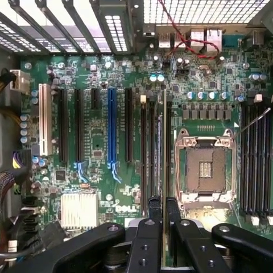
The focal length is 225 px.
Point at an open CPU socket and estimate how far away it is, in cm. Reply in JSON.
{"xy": [205, 169], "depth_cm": 27.8}
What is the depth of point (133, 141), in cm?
27.8
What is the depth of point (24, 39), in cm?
22.8
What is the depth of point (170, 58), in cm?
27.4
